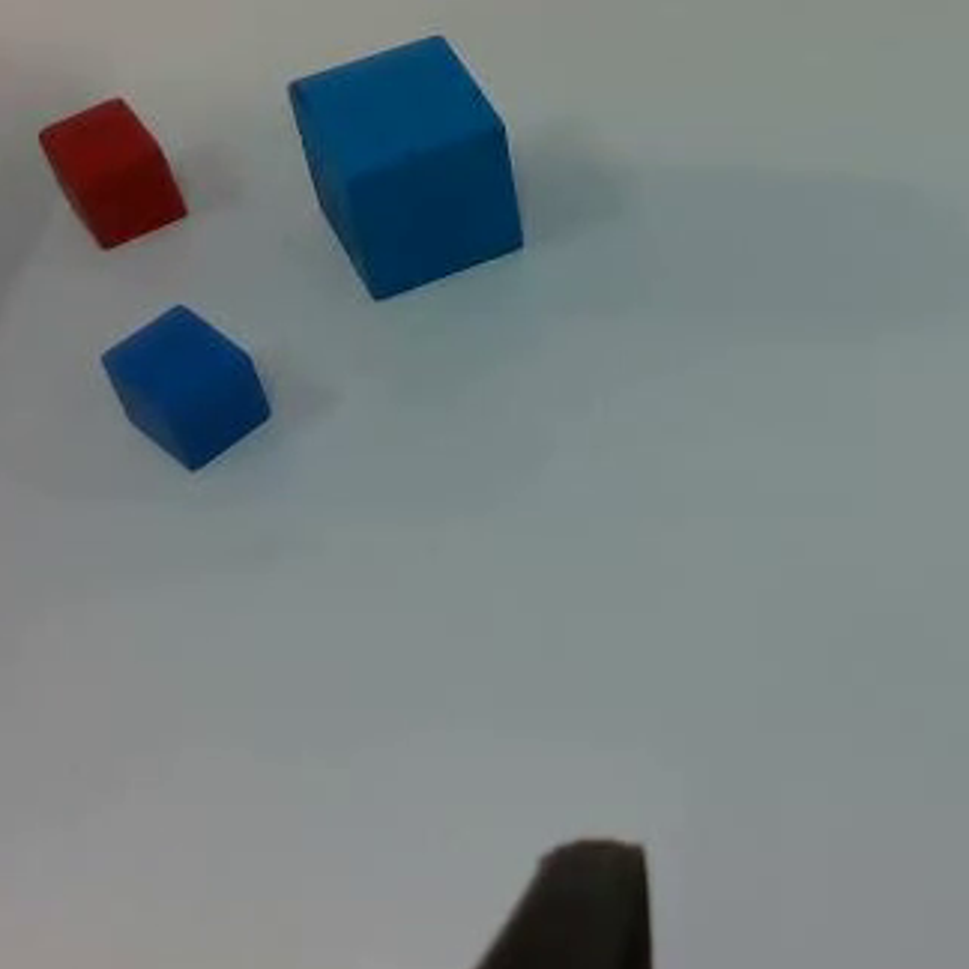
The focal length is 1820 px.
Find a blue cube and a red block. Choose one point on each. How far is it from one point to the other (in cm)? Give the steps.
Blue cube: at (405, 139), depth ≈ 51.7 cm
Red block: at (112, 168), depth ≈ 55.0 cm
Difference in the image plane ≈ 9.3 cm
Depth difference = 55.0 − 51.7 = 3.3 cm
Distance = √(difference in the image plane² + depth difference²) = √(9.3² + 3.3²) = 9.9 cm
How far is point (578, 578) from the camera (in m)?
0.48
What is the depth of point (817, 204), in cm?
57.6
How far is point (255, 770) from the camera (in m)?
0.44
